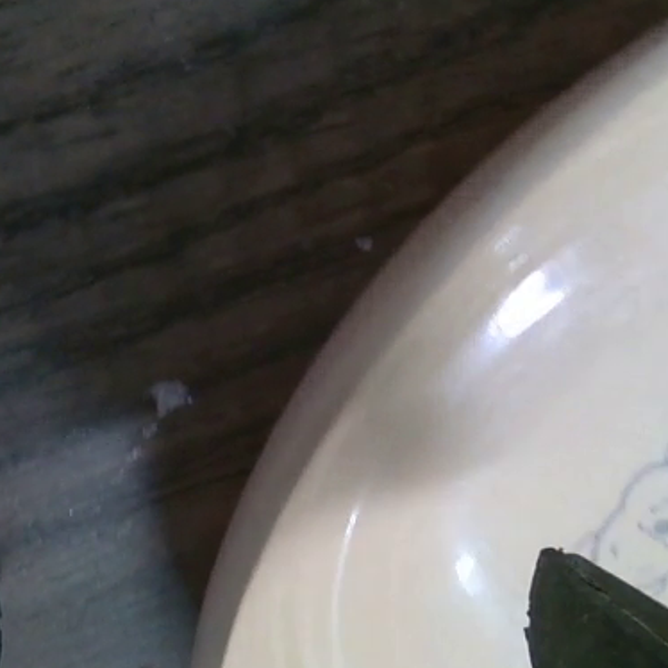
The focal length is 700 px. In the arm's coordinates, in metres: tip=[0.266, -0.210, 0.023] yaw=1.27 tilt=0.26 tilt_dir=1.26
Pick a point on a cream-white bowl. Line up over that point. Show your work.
Cream-white bowl: at (579, 365)
Where the gripper would land: (250, 563)
Gap right in the image: about 0.054 m
Gap up in the image: about 0.023 m
Image right, in the arm's axes = (cos(yaw), sin(yaw)) = (cos(1.27), sin(1.27)) = (0.296, 0.955)
Image up, in the arm's axes = (-sin(yaw), cos(yaw)) = (-0.955, 0.296)
Move = gap right * image right + gap up * image up = 0.054 * (0.296, 0.955) + 0.023 * (-0.955, 0.296) = (-0.006, 0.058) m
Goal = tip + move = (0.266, -0.210) + (-0.006, 0.058) = (0.260, -0.152) m
Distance to move = sqrt((-0.006)^2 + 0.058^2) = 0.058 m
Lined up to begin with (within 0.02 m)? 0.058 >= 0.02, so no
